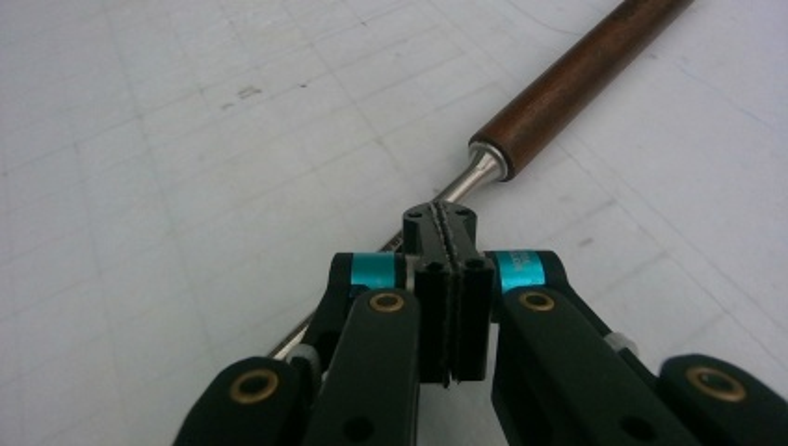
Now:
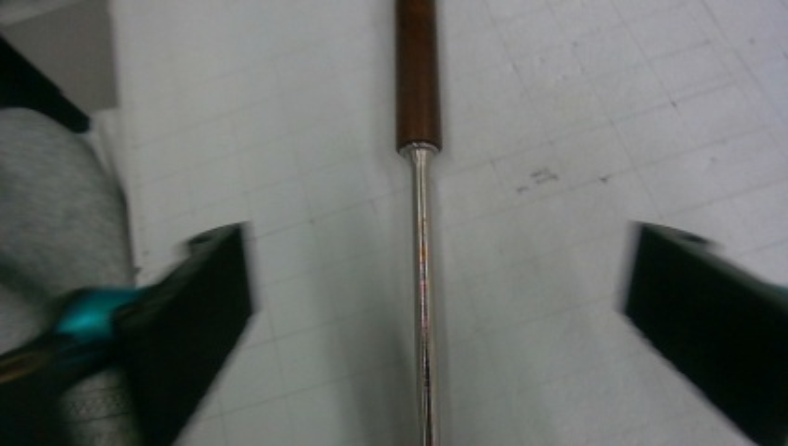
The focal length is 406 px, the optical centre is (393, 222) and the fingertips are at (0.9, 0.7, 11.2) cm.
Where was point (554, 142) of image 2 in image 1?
[260, 66]
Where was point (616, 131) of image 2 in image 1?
[315, 48]
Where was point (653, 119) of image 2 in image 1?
[347, 35]
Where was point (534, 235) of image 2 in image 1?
[236, 138]
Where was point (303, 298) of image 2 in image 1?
out of view
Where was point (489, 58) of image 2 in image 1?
[208, 19]
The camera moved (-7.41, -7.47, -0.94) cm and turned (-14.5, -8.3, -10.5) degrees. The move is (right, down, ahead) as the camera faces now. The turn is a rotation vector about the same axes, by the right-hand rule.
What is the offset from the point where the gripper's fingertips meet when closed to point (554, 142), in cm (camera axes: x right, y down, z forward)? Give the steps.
Match in image 1: (260, 66)
Lens distortion: small
Corrected for the turn = (260, 66) rotated by (14.5, 8.3, 10.5) degrees = (351, -79)
Disparity in y = -79 - 142 = -221 px
Pixels from centre = -79 - 222 = -301 px
Depth = (focal length · move down - pixels from centre · move ahead) / disparity = (406 · (-7.47) - (-301) · (-0.94)) / (-221) = (-3032.82 - 282.94) / (-221) = -3315.76 / (-221) = 15.0 cm
Right of the camera = (x - centre x) · depth / focal length = (554 - 393) · 15.0 / 406 = 5.9 cm
Down from the camera = (y - centre y) · depth / focal length = (142 - 222) · 15.0 / 406 = -3.0 cm
From the fingertips = (right, down, depth) - fingertips = (5.9, -3.0, 15.0) - (0.9, 0.7, 11.2) = (5.0, -3.7, 3.8) cm
Would the fingertips close on that exact spot? no
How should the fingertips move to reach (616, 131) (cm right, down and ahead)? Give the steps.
Match in image 1: (315, 48)
Lens distortion: small
Corrected for the turn = (315, 48) rotated by (14.5, 8.3, 10.5) degrees = (415, -96)
Disparity in y = -96 - 131 = -227 px
Pixels from centre = -96 - 222 = -318 px
Depth = (focal length · move down - pixels from centre · move ahead) / disparity = (406 · (-7.47) - (-318) · (-0.94)) / (-227) = (-3032.82 - 298.92) / (-227) = -3331.74 / (-227) = 14.7 cm
Right of the camera = (x - centre x) · depth / focal length = (616 - 393) · 14.7 / 406 = 8.1 cm
Down from the camera = (y - centre y) · depth / focal length = (131 - 222) · 14.7 / 406 = -3.3 cm
From the fingertips = (right, down, depth) - fingertips = (8.1, -3.3, 14.7) - (0.9, 0.7, 11.2) = (7.2, -4.0, 3.5) cm
Would the fingertips close on that exact spot? no
